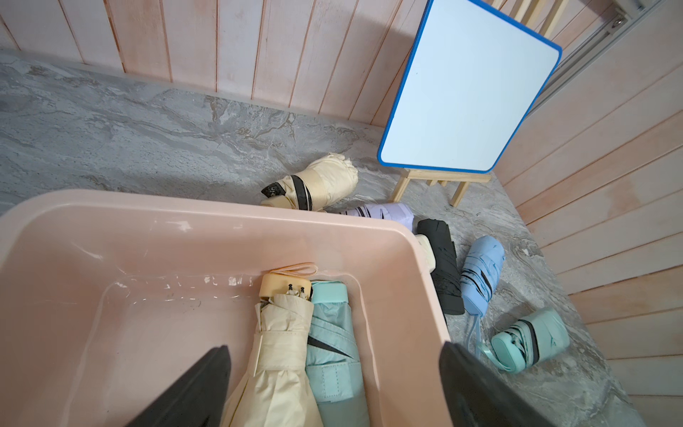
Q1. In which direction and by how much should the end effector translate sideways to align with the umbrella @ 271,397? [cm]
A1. Around 5 cm left.

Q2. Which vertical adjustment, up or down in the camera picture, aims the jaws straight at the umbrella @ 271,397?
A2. It's down.

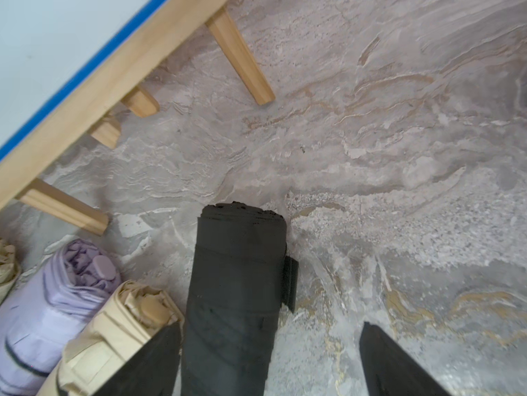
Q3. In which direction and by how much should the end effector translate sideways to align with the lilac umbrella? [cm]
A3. Around 16 cm left.

